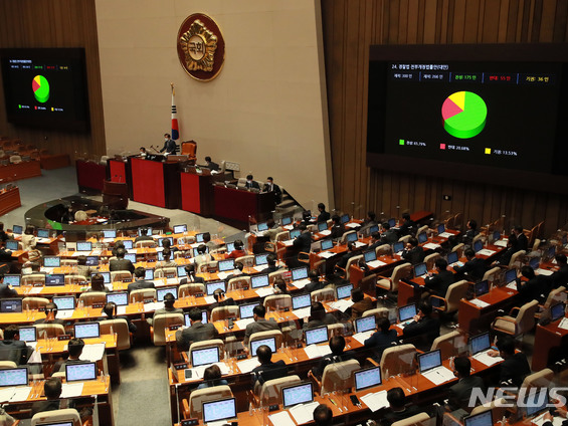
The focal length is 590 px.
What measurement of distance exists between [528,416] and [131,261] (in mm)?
8161

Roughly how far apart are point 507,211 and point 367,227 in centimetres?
343

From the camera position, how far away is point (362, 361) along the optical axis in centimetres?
742

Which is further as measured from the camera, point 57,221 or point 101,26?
point 101,26

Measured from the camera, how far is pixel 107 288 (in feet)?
34.1

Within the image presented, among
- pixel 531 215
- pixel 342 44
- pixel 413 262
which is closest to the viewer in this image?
pixel 413 262

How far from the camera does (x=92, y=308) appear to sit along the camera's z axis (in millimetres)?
9478

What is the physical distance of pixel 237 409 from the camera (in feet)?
23.1

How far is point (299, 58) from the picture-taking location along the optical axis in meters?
16.5

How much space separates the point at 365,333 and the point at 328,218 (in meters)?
6.91

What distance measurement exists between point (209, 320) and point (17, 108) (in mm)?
19389

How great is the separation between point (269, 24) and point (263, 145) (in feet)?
11.5

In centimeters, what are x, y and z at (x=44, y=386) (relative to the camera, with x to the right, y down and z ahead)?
(-260, 189, 652)

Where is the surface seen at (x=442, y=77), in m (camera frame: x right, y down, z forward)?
(3.77, -3.21, 13.99)

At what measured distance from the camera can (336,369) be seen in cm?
674

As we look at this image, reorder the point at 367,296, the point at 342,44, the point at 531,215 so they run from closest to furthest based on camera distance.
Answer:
the point at 367,296, the point at 531,215, the point at 342,44

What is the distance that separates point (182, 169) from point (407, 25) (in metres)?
7.67

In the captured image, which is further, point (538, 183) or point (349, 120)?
point (349, 120)

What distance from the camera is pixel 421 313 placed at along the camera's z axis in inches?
339

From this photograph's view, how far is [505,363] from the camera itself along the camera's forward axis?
6996mm

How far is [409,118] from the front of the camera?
14.7 metres

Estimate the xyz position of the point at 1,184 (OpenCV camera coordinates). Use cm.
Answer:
(-981, -100, 2084)
